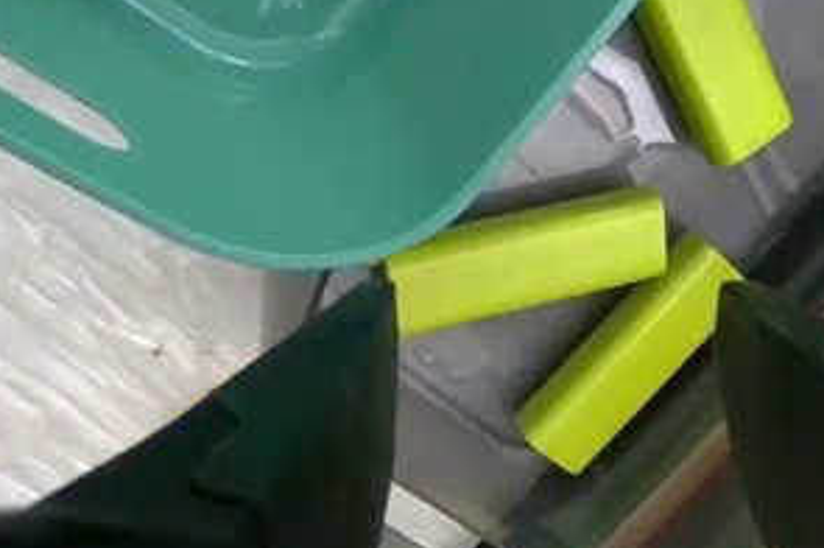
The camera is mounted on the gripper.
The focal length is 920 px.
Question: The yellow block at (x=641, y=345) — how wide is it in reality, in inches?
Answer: Somewhere near 1.0in.

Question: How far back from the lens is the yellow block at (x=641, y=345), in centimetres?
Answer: Somewhere near 26.1cm.

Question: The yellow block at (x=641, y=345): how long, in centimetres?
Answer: around 7.8cm

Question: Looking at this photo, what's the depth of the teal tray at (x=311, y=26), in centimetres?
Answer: Estimated at 21.8cm.

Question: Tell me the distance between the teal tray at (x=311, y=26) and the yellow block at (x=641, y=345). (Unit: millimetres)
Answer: Just about 128mm.

